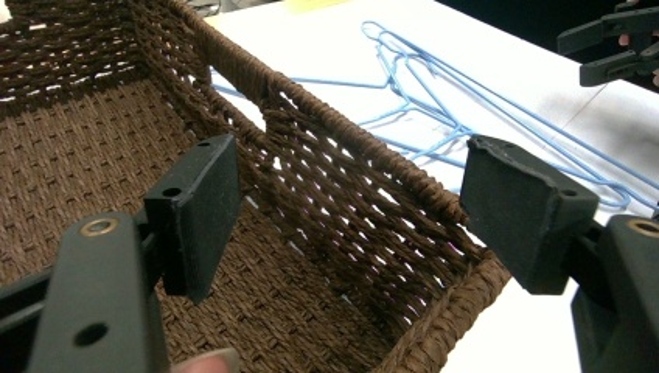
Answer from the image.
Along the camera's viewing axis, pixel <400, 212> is 6.0 inches out.
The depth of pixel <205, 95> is 10.2 inches.
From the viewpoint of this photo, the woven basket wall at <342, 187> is 7.0 inches away.
